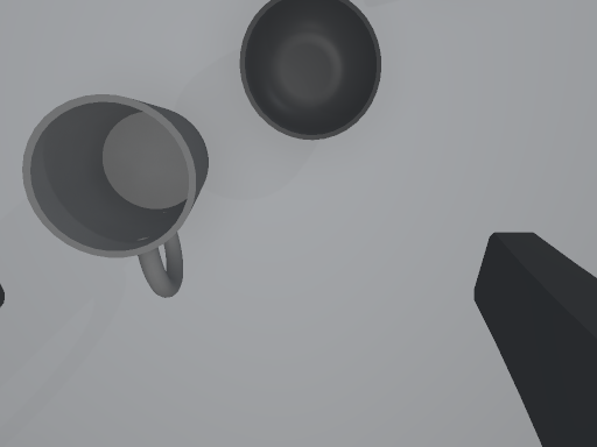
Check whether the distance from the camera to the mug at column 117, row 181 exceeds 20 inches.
No.

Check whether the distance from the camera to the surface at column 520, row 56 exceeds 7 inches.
Yes.

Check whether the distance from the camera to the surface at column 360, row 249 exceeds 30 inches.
No.

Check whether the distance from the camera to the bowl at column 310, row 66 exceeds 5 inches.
Yes.

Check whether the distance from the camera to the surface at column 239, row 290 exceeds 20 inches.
No.

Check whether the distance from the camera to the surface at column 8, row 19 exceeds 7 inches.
Yes.

